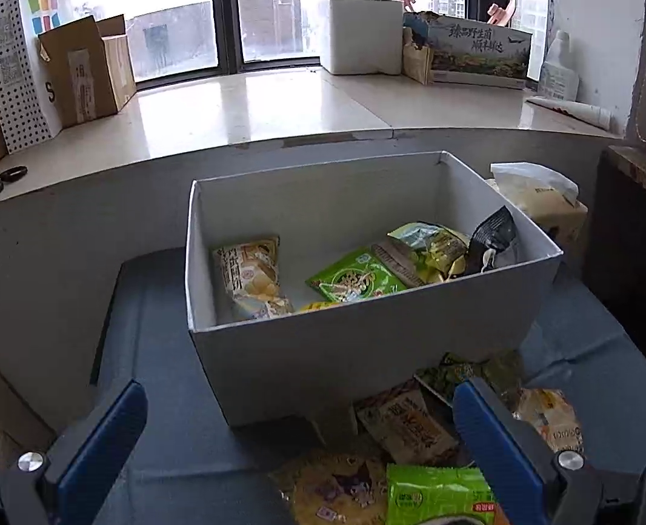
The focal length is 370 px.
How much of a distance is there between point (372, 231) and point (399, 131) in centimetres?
13.9

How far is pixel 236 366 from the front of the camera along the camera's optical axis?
22.8 cm

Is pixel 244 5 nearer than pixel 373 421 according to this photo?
No

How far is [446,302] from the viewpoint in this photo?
24.6 cm

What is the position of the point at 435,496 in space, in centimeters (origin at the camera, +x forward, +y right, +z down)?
(19.6, 7.4, 14.8)

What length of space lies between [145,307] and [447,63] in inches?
29.34

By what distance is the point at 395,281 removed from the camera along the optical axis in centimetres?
37.2

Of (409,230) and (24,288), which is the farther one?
(24,288)

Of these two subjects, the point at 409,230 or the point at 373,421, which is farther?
the point at 409,230

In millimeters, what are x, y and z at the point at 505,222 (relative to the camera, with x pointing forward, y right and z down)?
(308, 165, -37)

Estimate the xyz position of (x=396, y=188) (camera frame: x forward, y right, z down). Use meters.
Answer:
(0.419, 0.084, -0.085)

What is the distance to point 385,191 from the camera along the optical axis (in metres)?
0.42

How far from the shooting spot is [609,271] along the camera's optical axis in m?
0.80

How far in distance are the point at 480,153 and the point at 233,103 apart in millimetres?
397

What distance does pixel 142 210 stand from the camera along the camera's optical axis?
424 millimetres

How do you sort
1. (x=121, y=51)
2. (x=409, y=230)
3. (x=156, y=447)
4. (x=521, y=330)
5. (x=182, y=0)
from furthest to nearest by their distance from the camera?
(x=182, y=0)
(x=121, y=51)
(x=409, y=230)
(x=521, y=330)
(x=156, y=447)

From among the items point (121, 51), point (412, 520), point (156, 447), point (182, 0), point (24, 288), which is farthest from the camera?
point (182, 0)

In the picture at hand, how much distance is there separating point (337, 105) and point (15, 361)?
2.416 feet

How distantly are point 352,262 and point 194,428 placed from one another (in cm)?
23.4

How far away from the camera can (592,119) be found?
57.6 cm

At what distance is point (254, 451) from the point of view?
10.22 inches

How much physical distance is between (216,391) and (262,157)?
0.937 ft

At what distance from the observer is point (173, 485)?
0.758 feet
